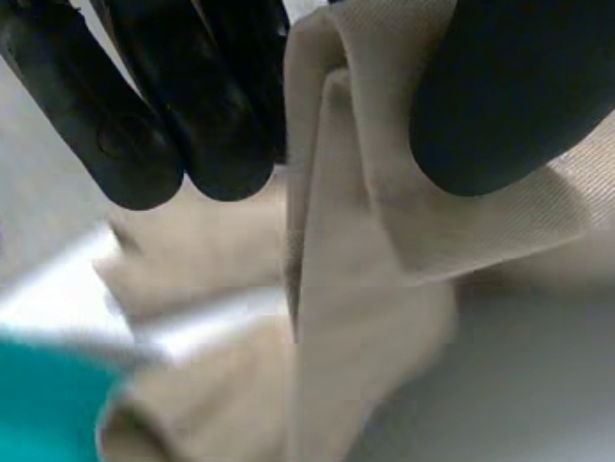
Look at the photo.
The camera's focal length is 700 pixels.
What is the depth value of point (32, 287)? Reply in plain English. Measured from the camera, point (32, 287) is 22.7 inches away.
Point (52, 195) and point (7, 374): distance? Reply in plain English. The distance separating point (52, 195) and point (7, 374) is roughly 14.3 inches.
how far away is point (76, 443) from the camera in this shot
Reply in plain English. Along the camera's viewing axis, point (76, 443) is 9.6 inches out.
Looking at this photo, is point (2, 96) farther from the camera than point (7, 374)? yes
Depth to point (52, 195), please. Reply in plain English. The distance from the camera to point (52, 195) is 23.8 inches.
How much distance lies between point (2, 96) and point (32, 287), point to point? Reply in plain English. Between point (2, 96) and point (32, 287), the distance is 6.3 inches.
